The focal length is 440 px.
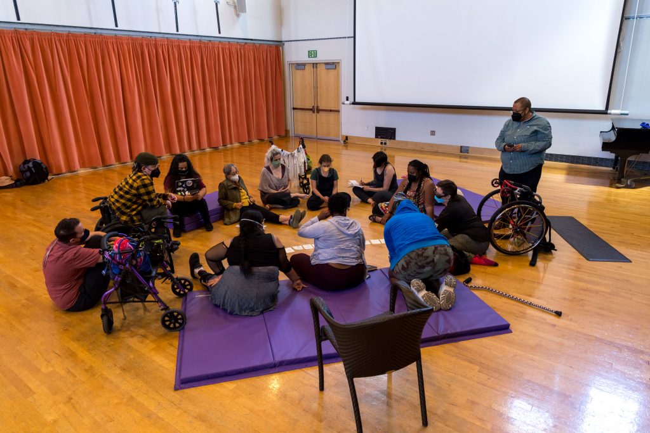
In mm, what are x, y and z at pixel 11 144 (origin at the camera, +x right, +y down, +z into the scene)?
(-5011, -1148, 7082)

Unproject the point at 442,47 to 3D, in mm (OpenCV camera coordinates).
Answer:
(2350, -3401, 8883)

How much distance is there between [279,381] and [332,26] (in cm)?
960

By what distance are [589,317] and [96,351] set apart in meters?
3.58

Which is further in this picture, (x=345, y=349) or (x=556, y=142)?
(x=556, y=142)

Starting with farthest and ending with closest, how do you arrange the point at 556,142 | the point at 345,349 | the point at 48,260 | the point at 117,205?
the point at 556,142 → the point at 117,205 → the point at 48,260 → the point at 345,349

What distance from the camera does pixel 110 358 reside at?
2943 mm

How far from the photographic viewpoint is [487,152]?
916cm

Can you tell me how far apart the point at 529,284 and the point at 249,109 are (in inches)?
336

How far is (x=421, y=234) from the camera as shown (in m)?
3.31

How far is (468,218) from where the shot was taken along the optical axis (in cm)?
410

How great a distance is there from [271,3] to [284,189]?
7.17 metres

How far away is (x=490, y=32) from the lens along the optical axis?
27.2 ft

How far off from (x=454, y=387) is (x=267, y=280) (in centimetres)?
144

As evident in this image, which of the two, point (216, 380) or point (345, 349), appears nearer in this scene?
point (345, 349)

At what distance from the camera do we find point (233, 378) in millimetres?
2746

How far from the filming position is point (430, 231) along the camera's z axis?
11.0ft

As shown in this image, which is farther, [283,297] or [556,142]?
[556,142]

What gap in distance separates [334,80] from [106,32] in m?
5.15

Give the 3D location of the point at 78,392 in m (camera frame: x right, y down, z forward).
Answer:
(-1.47, 1.05, 2.64)

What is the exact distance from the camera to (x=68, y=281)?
10.9 ft

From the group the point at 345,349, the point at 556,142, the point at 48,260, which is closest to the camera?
the point at 345,349

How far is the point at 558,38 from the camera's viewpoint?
762 cm
